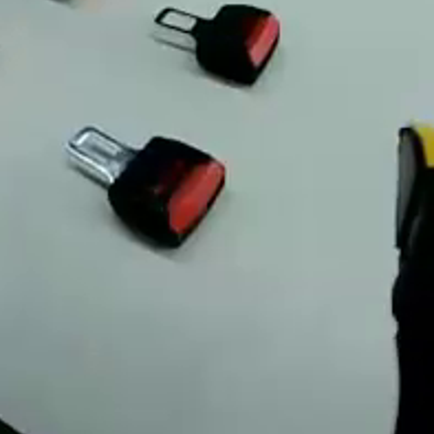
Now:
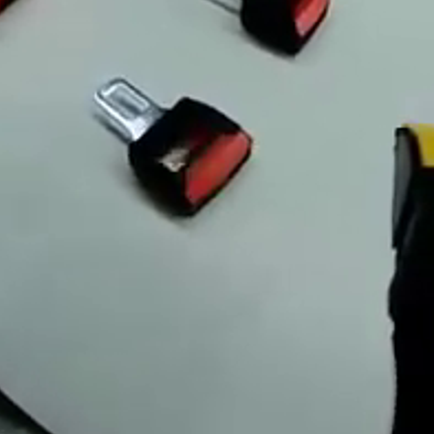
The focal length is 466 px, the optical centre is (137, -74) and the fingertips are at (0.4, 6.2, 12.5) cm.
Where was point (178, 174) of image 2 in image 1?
[159, 209]
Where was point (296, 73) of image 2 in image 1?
[255, 102]
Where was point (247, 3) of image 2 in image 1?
[201, 41]
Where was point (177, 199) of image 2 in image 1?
[161, 232]
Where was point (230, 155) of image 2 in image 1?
[206, 185]
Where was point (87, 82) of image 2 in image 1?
[57, 134]
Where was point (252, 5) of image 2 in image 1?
[205, 43]
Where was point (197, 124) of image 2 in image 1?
[170, 160]
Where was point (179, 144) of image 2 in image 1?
[156, 181]
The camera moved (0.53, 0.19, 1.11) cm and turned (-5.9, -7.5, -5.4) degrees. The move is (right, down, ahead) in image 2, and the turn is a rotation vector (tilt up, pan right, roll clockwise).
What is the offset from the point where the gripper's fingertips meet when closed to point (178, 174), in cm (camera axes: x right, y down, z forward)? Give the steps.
Match in image 1: (159, 209)
Lens distortion: too large to triangulate
Depth ≈ 19.0 cm
Right of the camera ≈ 1.8 cm
Down from the camera ≈ 11.3 cm
From the fingertips = (right, down, depth) − fingertips = (1.8, 11.3, 19.0) − (0.4, 6.2, 12.5) = (1.4, 5.1, 6.5) cm
Would closing now pinch that exact spot? no
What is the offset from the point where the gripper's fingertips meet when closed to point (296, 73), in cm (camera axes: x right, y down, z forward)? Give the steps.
Match in image 1: (255, 102)
Lens distortion: too large to triangulate
Depth ≈ 26.1 cm
Right of the camera ≈ 9.6 cm
Down from the camera ≈ 9.0 cm
From the fingertips = (right, down, depth) − fingertips = (9.6, 9.0, 26.1) − (0.4, 6.2, 12.5) = (9.2, 2.8, 13.6) cm
Would closing now pinch that exact spot? no
